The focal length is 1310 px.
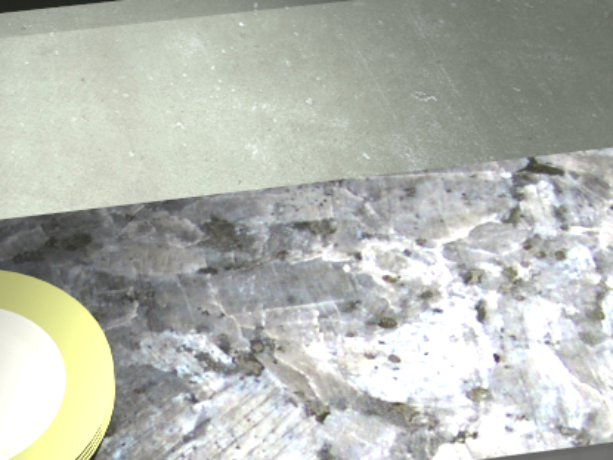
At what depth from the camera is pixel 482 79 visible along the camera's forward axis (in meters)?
2.86

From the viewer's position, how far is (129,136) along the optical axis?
2.67m

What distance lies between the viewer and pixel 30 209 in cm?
250

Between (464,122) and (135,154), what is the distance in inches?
26.8

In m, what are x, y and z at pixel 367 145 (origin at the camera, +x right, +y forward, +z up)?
(0.12, 2.68, 0.17)

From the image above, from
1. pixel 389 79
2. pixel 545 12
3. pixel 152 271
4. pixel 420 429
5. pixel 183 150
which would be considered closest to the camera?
pixel 420 429

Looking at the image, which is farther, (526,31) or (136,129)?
(526,31)

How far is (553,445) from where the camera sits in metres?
0.92

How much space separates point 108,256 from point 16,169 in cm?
162

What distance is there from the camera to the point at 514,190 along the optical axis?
3.63 feet

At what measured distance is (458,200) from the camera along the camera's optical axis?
1095 mm

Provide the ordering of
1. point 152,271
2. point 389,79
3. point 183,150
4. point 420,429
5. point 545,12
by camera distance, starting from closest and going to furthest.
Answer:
point 420,429, point 152,271, point 183,150, point 389,79, point 545,12

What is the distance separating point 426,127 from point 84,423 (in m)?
1.93

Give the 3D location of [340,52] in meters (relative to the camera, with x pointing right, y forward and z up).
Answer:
(0.07, 2.92, 0.39)

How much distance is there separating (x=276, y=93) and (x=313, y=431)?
6.33ft

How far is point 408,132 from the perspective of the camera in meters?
2.72

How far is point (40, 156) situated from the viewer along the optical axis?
2615mm

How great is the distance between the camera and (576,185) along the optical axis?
1.11 metres

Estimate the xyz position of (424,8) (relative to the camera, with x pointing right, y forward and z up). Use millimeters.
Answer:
(271, 3055, 512)

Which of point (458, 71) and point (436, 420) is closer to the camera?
point (436, 420)

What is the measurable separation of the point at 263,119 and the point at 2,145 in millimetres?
545

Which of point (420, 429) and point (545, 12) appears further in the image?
point (545, 12)

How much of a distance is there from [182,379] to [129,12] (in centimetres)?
217
